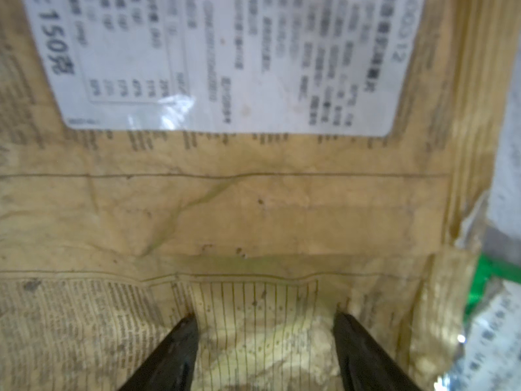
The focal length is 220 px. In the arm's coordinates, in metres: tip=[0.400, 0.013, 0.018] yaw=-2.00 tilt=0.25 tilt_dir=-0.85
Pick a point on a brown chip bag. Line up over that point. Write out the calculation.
Brown chip bag: at (230, 209)
Spot straight below the gripper: (267, 323)
Offset right in the image ≈ -0.014 m
Offset up in the image ≈ 0.050 m
Image right, in the arm's axes = (cos(yaw), sin(yaw)) = (cos(-2.00), sin(-2.00)) = (-0.416, -0.909)
Image up, in the arm's axes = (-sin(yaw), cos(yaw)) = (0.909, -0.416)
Move = offset right * image right + offset up * image up = -0.014 * (-0.416, -0.909) + 0.050 * (0.909, -0.416) = (0.051, -0.008) m
New position = tip + move = (0.400, 0.013) + (0.051, -0.008) = (0.451, 0.005) m
Length of the move = sqrt(0.051^2 + (-0.008)^2) = 0.052 m
Lined up before moving (within 0.02 m)? 0.052 >= 0.02, so no
